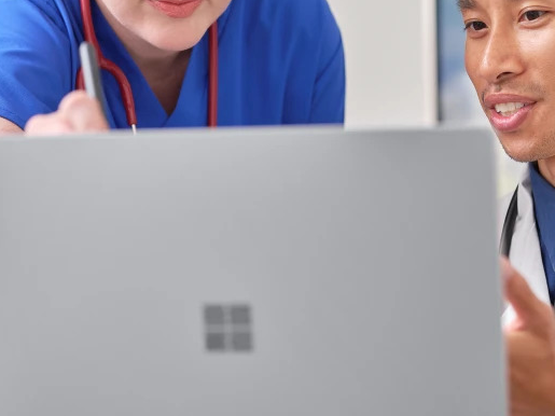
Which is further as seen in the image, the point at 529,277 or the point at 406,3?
the point at 406,3

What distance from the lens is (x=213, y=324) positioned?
762mm

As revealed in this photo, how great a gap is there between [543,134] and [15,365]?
930mm

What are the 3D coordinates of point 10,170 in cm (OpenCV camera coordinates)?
(-17, -2, 78)

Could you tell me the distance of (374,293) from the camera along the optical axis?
0.74 metres

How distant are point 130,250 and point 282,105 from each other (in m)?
0.87

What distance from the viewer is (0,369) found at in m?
0.81

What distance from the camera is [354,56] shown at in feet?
9.36

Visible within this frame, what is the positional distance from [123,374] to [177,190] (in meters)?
0.13

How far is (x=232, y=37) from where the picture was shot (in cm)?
156

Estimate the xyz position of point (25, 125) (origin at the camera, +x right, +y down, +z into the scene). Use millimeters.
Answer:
(-255, -84, 1231)

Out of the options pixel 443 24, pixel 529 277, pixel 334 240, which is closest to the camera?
pixel 334 240

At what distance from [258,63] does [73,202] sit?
846 mm

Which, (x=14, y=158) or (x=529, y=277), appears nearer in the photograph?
(x=14, y=158)

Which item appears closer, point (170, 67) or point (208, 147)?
point (208, 147)

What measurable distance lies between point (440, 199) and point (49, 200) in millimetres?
251

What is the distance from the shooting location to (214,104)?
1.54 meters

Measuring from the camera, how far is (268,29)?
1.59 m

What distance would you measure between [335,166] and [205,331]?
5.3 inches

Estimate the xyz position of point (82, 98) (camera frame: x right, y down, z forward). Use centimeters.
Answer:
(-14, -8, 85)

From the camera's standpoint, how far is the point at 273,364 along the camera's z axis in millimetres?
757

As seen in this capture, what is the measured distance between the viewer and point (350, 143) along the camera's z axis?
730 millimetres

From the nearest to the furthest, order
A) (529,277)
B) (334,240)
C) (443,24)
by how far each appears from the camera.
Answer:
(334,240), (529,277), (443,24)
